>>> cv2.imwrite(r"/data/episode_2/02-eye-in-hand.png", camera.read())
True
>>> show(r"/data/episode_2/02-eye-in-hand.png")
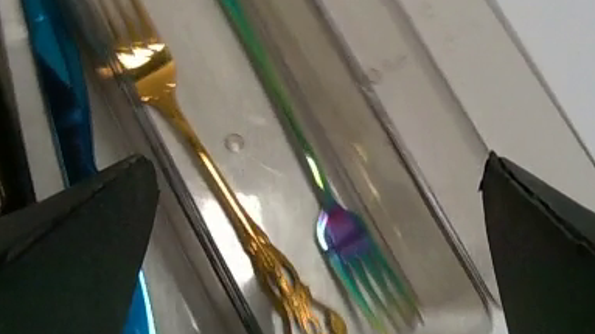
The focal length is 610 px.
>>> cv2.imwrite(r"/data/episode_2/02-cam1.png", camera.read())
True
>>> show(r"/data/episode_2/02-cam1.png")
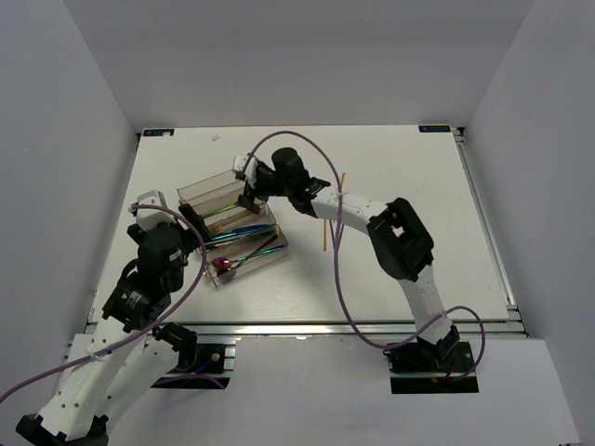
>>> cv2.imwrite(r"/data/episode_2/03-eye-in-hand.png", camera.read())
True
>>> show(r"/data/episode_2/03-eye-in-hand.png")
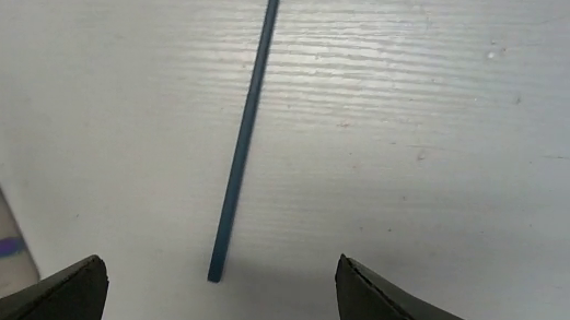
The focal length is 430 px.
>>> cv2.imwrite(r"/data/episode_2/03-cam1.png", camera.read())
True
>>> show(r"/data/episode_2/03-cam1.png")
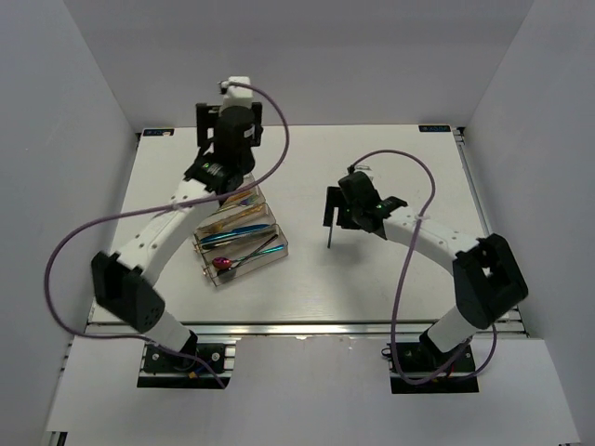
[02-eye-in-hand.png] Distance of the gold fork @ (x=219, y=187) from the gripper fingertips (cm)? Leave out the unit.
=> 12.7
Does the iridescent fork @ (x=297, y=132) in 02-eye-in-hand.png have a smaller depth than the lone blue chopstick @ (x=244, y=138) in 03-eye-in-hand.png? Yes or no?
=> no
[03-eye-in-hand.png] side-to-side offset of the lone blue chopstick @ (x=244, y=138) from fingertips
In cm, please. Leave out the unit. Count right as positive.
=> +0.9
